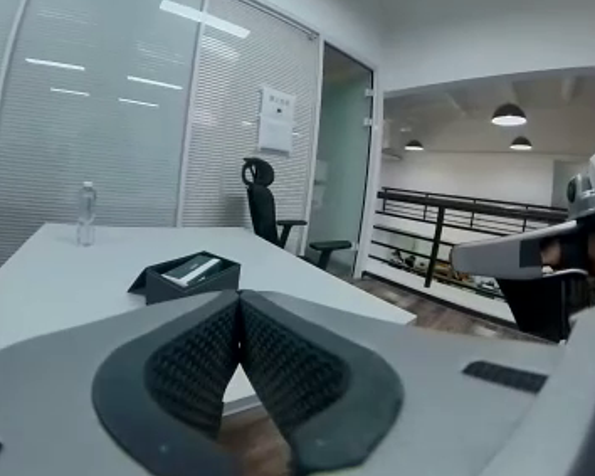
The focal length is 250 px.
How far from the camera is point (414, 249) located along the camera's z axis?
302.9 centimetres

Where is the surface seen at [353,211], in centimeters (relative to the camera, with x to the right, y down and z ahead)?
(60.6, -27.4, 277.5)

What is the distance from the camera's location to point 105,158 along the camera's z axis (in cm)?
106.0

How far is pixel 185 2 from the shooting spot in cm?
104.0

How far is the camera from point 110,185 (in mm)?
1121

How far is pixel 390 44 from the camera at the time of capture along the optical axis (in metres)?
2.425

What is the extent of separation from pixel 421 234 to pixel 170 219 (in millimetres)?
2611

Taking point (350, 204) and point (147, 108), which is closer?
point (147, 108)

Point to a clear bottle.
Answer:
[86, 214]

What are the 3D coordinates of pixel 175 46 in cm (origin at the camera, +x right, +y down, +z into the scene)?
(-69.6, -113.7, 110.5)

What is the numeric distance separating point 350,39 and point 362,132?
38.39 inches

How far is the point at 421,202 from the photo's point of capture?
259.8 centimetres

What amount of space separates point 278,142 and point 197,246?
1.139 meters

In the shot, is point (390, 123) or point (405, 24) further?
point (390, 123)

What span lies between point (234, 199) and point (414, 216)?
2.313 meters

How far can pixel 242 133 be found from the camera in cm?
158.8

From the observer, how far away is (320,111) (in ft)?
7.077

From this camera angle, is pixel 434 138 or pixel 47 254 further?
pixel 434 138
